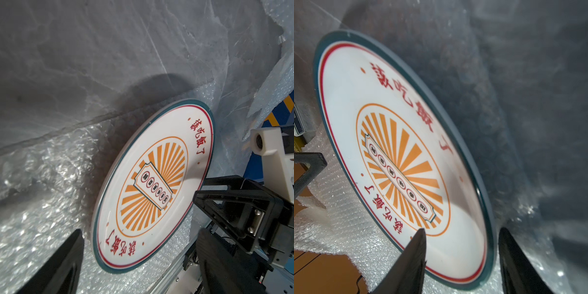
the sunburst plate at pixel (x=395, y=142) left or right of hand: left
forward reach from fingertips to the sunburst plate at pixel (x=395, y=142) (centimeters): 4.7
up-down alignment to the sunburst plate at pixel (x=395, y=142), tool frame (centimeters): up: 3.4
